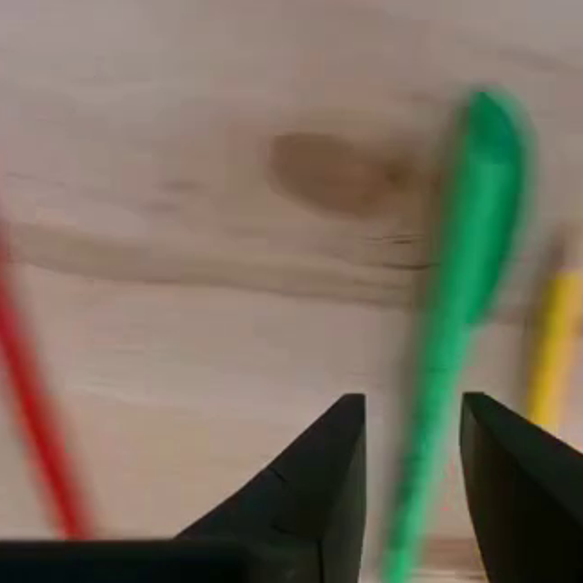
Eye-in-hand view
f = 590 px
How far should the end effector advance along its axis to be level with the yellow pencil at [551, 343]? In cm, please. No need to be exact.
Around 4 cm
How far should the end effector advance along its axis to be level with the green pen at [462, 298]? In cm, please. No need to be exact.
Around 3 cm
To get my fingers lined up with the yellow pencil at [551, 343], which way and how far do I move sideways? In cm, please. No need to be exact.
4 cm to the right
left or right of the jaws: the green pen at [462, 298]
Right
